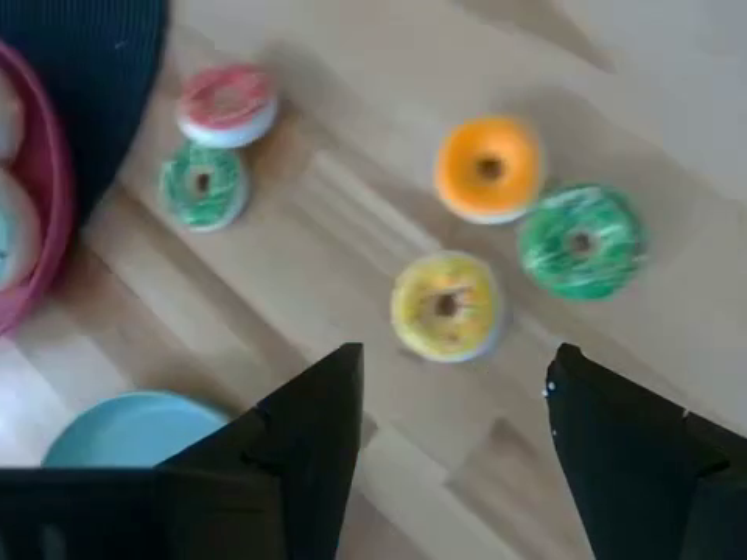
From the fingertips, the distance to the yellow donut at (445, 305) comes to 11.0 centimetres.
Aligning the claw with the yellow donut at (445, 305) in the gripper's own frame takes 0.2 centimetres to the right and 2.8 centimetres down.
